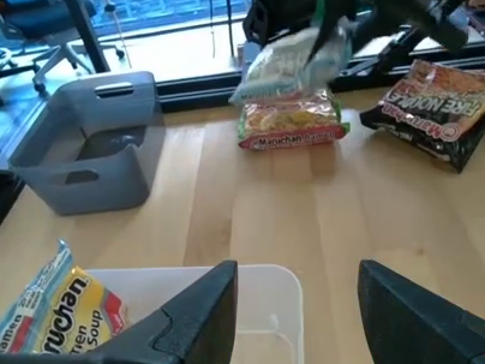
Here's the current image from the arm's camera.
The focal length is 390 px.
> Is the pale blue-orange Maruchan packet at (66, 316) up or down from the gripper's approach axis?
Down.
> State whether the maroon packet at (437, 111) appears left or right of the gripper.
Right.
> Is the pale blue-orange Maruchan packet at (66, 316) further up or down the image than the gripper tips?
Down.
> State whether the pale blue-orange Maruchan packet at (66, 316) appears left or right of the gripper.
Left.
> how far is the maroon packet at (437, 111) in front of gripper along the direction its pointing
36.7 centimetres.
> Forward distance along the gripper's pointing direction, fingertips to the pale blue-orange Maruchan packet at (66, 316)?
12.0 centimetres.
